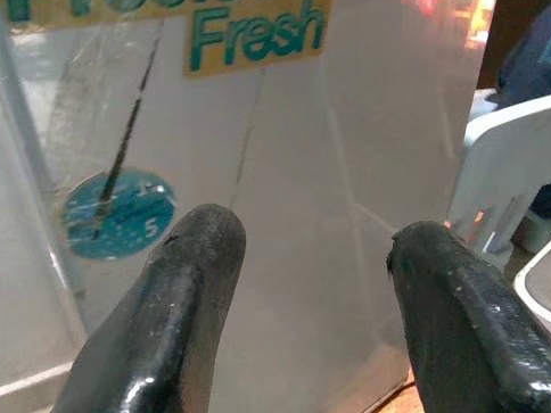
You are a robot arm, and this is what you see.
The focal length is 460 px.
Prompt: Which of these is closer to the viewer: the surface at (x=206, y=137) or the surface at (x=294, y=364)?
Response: The surface at (x=206, y=137), by the look of it.

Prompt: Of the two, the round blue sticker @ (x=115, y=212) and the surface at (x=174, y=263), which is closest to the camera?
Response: The surface at (x=174, y=263) is nearer.

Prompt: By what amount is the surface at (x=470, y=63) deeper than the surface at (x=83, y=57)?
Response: Roughly 8.0in farther from the camera.

